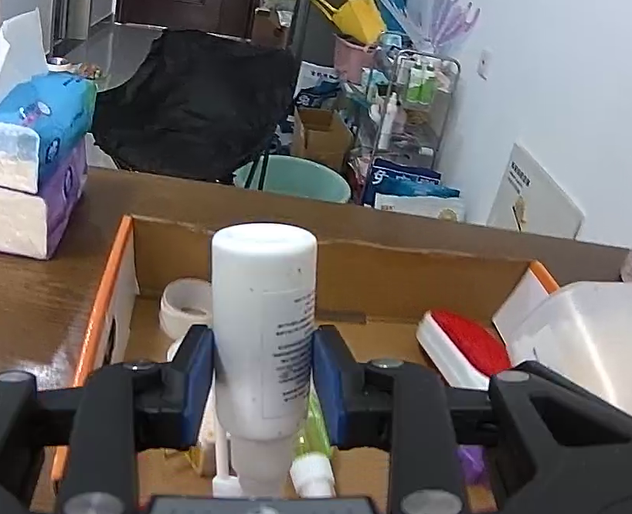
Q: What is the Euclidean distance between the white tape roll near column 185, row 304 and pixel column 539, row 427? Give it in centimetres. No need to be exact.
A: ~35 centimetres
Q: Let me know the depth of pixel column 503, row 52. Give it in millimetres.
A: ~1676 millimetres
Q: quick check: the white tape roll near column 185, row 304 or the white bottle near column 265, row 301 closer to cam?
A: the white bottle
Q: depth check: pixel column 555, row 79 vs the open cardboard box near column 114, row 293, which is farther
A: pixel column 555, row 79
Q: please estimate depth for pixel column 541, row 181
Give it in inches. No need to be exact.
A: ~54 inches
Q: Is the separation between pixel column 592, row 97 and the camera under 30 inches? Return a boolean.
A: false
